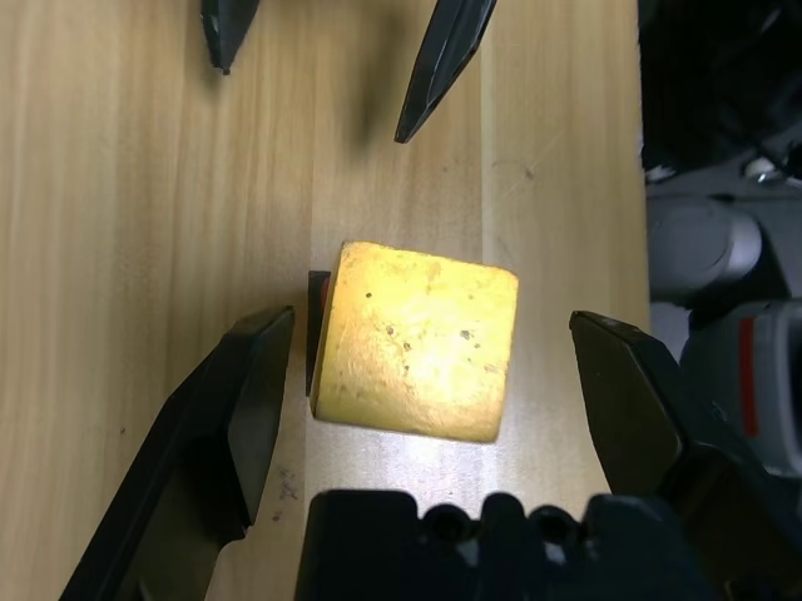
### narrower than 9cm, the yellow block? Reply YES or NO.
YES

